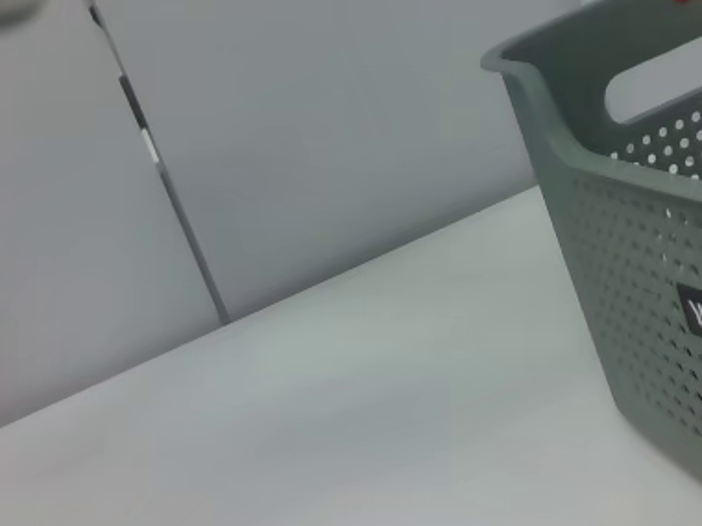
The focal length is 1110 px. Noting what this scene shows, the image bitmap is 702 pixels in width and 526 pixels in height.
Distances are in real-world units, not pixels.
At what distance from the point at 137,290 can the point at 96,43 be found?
200 mm

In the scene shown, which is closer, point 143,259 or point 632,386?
point 632,386

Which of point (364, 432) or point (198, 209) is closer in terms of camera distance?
point (364, 432)

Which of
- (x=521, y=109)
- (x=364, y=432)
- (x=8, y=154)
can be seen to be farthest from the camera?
(x=8, y=154)

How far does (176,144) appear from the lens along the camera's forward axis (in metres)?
0.893

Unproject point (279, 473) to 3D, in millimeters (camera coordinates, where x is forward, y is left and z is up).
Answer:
(646, 41, -121)

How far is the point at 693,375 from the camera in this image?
0.449 metres

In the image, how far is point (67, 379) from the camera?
35.55 inches

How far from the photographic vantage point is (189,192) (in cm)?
90.5

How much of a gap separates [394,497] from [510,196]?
44.6 cm

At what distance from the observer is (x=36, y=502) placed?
2.378 ft

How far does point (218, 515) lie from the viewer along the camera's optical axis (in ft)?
2.056

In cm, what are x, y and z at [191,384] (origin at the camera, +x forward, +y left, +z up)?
(81.2, 11.6, -8.8)

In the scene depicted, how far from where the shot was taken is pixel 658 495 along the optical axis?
50.4cm

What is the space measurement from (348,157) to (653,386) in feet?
1.563

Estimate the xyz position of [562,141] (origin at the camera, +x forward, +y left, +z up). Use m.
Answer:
(0.462, -0.087, 0.050)

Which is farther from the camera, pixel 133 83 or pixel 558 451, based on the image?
pixel 133 83

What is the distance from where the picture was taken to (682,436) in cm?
48.9

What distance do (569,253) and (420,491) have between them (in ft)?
0.489

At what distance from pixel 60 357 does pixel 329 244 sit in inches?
9.37

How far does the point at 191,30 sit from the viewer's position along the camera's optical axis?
2.865 ft

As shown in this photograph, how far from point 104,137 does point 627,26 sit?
46.0cm

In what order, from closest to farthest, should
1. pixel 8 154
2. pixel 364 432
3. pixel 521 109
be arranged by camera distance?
1. pixel 521 109
2. pixel 364 432
3. pixel 8 154
